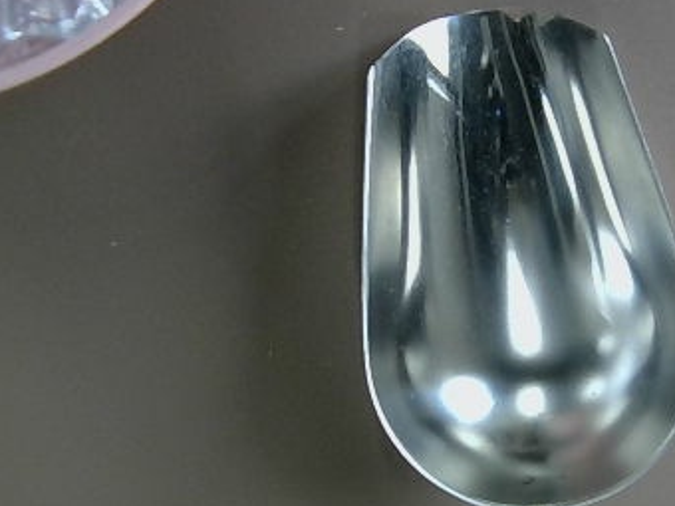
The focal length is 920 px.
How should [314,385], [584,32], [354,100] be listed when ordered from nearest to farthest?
[584,32] < [354,100] < [314,385]

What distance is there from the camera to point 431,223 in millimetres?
269

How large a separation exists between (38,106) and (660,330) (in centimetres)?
20.0

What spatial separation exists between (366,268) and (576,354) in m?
0.072

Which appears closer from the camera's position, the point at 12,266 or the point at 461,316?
the point at 461,316

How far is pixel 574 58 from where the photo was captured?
0.263 m

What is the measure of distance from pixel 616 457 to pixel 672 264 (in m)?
0.059

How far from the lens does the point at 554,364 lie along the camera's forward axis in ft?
0.919

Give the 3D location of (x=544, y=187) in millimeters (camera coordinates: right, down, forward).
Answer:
(61, -20, 269)

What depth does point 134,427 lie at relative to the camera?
317mm

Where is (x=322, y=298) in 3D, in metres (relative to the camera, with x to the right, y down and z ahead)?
(-0.005, 0.015, 0.302)

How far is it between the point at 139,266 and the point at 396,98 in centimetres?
10.1

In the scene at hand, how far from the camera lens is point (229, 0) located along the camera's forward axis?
0.930ft

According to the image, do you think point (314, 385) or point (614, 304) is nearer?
point (614, 304)

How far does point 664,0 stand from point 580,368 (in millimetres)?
115

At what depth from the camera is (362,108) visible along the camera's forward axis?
0.288 metres

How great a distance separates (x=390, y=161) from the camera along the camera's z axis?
0.265 meters

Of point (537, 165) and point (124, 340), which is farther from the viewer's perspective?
point (124, 340)

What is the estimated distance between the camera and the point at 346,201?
0.966ft

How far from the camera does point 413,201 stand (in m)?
0.267

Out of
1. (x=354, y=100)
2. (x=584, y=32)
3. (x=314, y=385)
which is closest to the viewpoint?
(x=584, y=32)

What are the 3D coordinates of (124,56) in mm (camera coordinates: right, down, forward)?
(-64, -59, 290)

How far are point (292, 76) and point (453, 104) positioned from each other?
0.051m
